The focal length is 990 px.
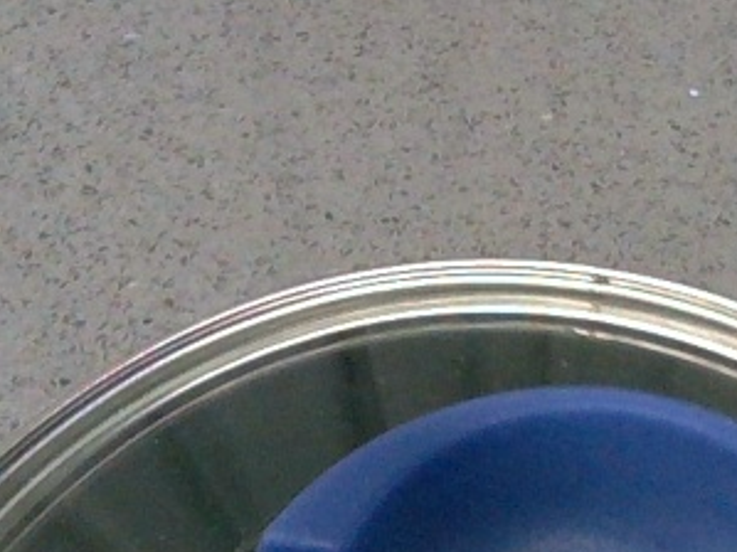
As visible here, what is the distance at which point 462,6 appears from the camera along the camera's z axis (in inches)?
13.76

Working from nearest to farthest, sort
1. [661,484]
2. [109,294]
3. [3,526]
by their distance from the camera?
[661,484]
[3,526]
[109,294]

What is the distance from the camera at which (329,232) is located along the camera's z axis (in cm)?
27.9

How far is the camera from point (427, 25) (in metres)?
0.342

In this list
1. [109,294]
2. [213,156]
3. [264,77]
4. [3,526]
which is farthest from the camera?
[264,77]

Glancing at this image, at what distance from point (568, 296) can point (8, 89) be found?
9.16 inches

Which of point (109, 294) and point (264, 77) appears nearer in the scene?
point (109, 294)

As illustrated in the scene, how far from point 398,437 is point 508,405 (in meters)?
0.011

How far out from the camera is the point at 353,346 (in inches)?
5.88

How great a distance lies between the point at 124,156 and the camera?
30.1cm

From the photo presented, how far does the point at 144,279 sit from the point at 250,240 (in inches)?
1.19

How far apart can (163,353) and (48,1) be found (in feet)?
0.786

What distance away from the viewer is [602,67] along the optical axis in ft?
1.077

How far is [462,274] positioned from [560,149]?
16.3 cm

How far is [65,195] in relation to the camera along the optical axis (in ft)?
0.955

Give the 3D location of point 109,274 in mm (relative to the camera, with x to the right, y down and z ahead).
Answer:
(-68, 0, 271)

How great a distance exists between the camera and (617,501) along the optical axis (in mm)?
87

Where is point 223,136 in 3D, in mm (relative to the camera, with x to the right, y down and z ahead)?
(-43, -41, 306)

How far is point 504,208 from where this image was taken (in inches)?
11.23

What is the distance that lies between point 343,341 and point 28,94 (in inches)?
8.20

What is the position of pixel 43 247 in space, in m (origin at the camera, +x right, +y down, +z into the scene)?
(-0.087, -0.007, 0.278)

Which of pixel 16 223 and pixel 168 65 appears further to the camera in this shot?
pixel 168 65

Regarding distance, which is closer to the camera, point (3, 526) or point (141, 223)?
point (3, 526)
